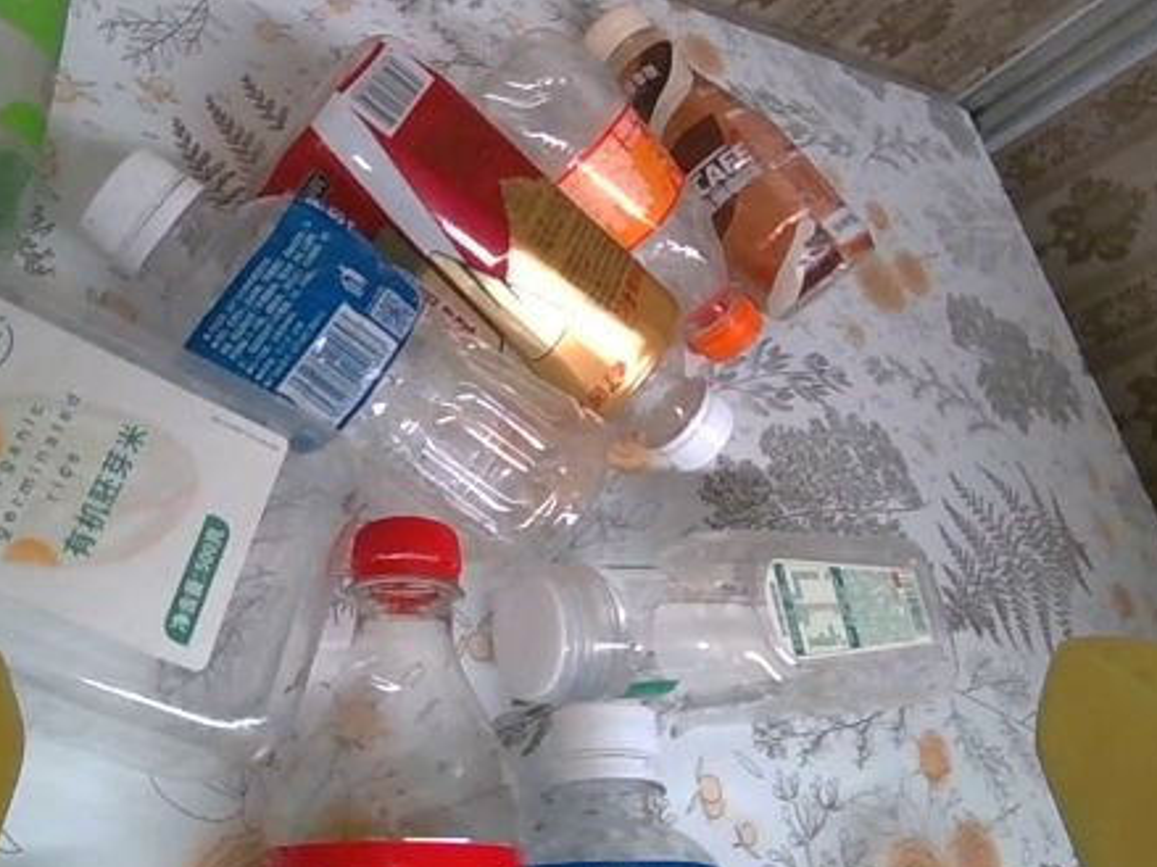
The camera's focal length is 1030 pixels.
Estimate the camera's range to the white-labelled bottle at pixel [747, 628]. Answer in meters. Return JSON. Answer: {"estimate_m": 0.313}
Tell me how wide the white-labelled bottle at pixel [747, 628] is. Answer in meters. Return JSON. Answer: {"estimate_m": 0.060}
